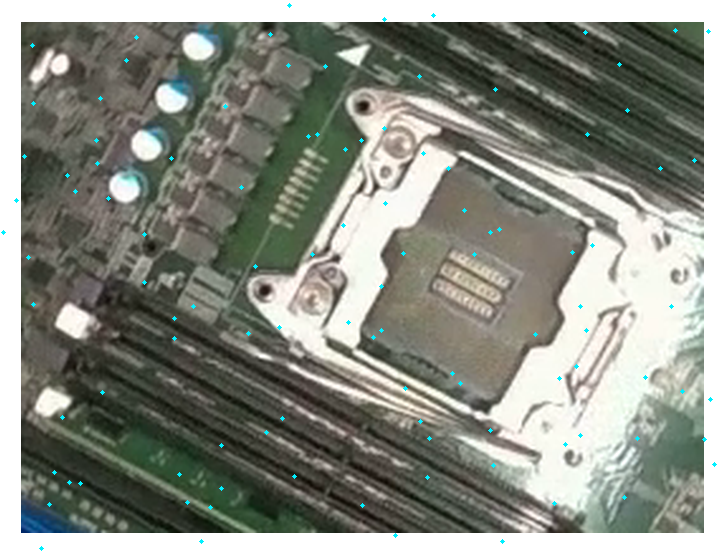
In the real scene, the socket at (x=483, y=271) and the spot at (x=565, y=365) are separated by 0.03 m, point to point.
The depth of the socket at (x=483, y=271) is 0.27 m.
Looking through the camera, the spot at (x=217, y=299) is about 0.27 m away.
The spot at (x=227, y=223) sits 0.26 m from the camera.
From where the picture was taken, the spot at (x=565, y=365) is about 0.27 m away.
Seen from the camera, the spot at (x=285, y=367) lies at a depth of 0.26 m.
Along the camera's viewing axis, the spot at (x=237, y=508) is 0.27 m out.
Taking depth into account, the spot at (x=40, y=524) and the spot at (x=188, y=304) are 0.07 m apart.
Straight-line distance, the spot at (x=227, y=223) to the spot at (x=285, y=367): 0.04 m.
